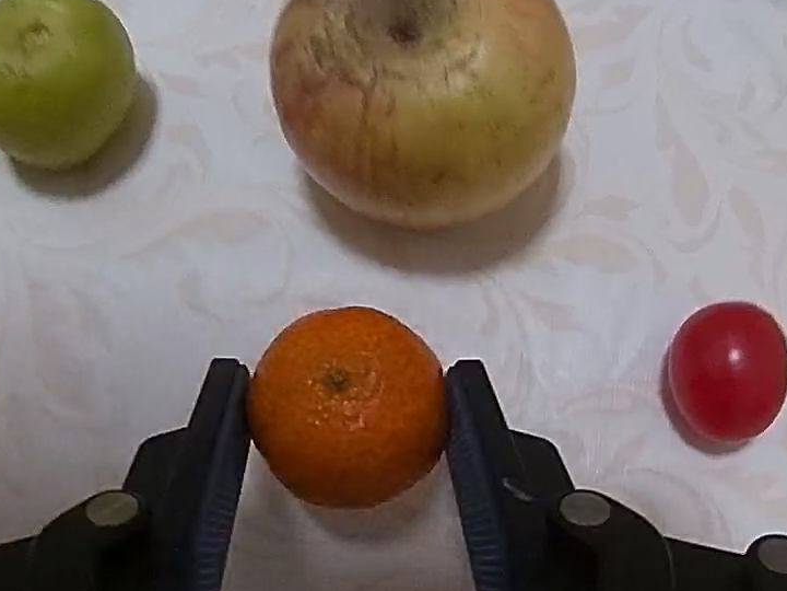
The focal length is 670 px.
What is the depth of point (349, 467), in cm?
10.3
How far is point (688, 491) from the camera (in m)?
0.135
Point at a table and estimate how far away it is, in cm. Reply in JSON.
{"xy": [122, 255], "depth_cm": 17.7}
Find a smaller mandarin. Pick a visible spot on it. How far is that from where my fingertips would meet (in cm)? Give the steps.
Where the fingertips would meet: at (346, 399), depth ~ 12.9 cm
Smaller mandarin: at (347, 405), depth ~ 10.4 cm
Ahead = object depth - fingertip depth = 10.4 - 12.9 = -2.5 cm
Right of the fingertips ~ 0.0 cm
Down from the fingertips ~ -0.6 cm
Distance = sqrt(ahead**2 + right**2 + down**2) = sqrt((-2.5)**2 + 0.0**2 + (-0.6)**2) = 2.6 cm
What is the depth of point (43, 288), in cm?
17.3
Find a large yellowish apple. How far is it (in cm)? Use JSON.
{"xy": [423, 91], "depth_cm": 13.0}
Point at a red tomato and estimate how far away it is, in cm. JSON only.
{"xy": [726, 370], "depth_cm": 12.8}
